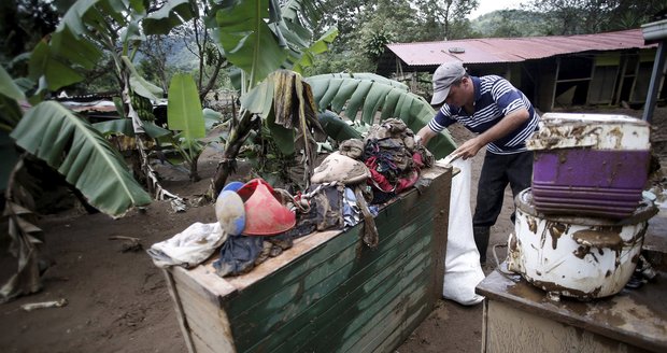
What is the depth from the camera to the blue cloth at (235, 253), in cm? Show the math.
Edges: (215, 272), (263, 237)
Physical size across the line of sight ≈ 25.3 cm
Size in pixels = √((263 − 215)² + (272 − 237)²) = 59 px
Focal length ≈ 340 px
Depth = focal length × physical size ÷ size in pixels = 340 × 25.3 ÷ 59 = 145.8 cm
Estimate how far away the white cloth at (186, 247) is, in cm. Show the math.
Edges: (155, 265), (223, 230)
Physical size across the line of sight ≈ 34.6 cm
Size in pixels = √((223 − 155)² + (265 − 230)²) = 76 px
Depth = focal length × physical size ÷ size in pixels = 340 × 34.6 ÷ 76 = 154.8 cm
